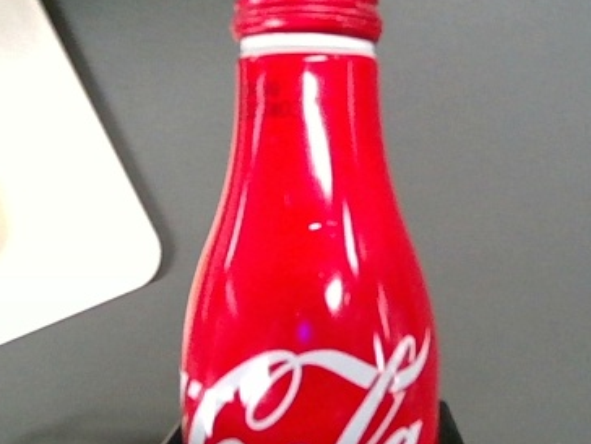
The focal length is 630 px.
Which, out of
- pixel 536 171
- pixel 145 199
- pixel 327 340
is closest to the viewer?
pixel 327 340

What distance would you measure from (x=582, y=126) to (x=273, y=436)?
45.3cm

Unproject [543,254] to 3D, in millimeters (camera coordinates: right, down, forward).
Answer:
(206, 27, 504)

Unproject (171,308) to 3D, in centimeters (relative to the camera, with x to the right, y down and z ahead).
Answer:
(-10.4, 7.3, 54.4)

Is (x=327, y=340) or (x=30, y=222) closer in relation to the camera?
(x=327, y=340)

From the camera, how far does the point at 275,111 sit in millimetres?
109

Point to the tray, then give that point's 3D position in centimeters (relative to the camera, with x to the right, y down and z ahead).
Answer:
[20,148], at (-22.1, -5.9, 52.4)

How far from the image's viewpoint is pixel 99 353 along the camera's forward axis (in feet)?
1.837

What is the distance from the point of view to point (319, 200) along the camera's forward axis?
0.107 meters

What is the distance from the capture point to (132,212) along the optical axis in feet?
1.728

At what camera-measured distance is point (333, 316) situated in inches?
4.13

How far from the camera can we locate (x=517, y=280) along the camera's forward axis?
511 millimetres

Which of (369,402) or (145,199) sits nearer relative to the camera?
(369,402)

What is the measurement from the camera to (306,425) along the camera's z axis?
10.5 centimetres

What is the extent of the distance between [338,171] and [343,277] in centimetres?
1.8

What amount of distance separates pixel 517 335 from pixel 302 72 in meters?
0.471

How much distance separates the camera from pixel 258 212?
0.359 ft

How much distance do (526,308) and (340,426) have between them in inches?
17.86
